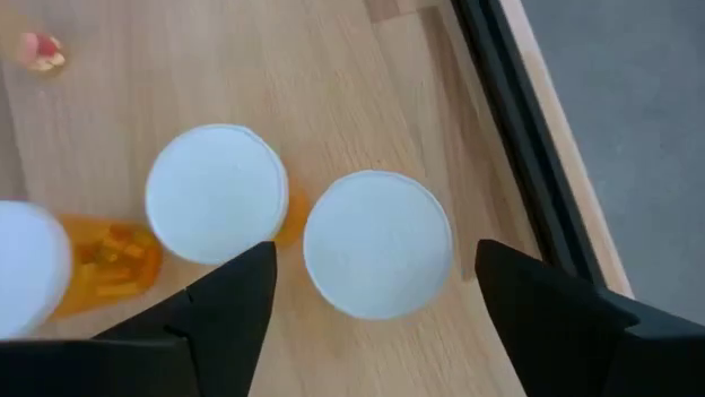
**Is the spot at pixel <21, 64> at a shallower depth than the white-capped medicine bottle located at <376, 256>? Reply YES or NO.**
NO

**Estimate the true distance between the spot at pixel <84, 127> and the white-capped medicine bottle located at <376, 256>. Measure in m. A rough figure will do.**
0.18m

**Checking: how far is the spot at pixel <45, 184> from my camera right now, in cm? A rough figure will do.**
19cm

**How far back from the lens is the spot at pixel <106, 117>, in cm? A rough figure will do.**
19cm

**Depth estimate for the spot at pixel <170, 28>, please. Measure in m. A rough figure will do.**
0.20m

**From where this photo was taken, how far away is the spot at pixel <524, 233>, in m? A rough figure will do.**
0.22m

